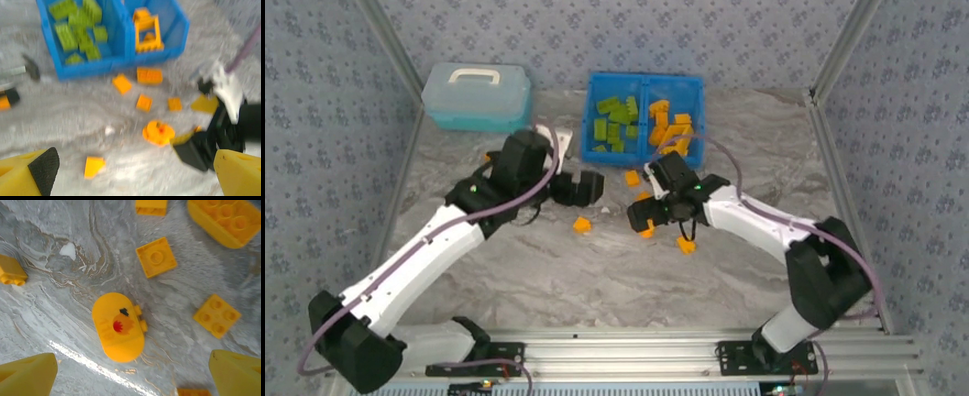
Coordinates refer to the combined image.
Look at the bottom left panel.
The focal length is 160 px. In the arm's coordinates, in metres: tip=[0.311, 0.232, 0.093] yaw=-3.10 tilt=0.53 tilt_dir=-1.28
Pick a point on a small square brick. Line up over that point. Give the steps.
Small square brick: pixel (156, 256)
Going straight down, the gripper lands at: (140, 342)
Error right in the image ≈ 0.016 m
Error up in the image ≈ 0.080 m
Image right, in the arm's axes = (cos(yaw), sin(yaw)) = (cos(-3.10), sin(-3.10)) = (-0.999, -0.042)
Image up, in the arm's axes = (-sin(yaw), cos(yaw)) = (0.042, -0.999)
Move = error right * image right + error up * image up = 0.016 * (-0.999, -0.042) + 0.080 * (0.042, -0.999) = (-0.013, -0.081) m
Goal = tip + move = (0.311, 0.232) + (-0.013, -0.081) = (0.298, 0.151) m
Length of the move = sqrt((-0.013)^2 + (-0.081)^2) = 0.082 m
Lined up already (within 0.02 m)? 0.082 >= 0.02, so no
